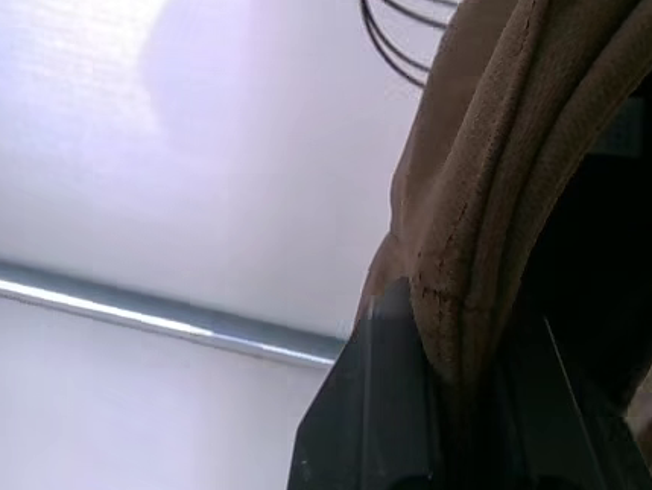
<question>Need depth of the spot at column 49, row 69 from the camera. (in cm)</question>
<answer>86.6 cm</answer>
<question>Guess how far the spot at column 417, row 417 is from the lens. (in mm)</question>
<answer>61 mm</answer>
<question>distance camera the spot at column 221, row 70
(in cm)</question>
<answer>81.3 cm</answer>
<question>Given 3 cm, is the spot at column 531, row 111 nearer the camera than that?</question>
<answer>No</answer>
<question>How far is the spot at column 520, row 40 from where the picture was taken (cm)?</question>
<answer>6.9 cm</answer>
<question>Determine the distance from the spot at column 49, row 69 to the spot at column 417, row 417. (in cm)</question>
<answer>93.3 cm</answer>
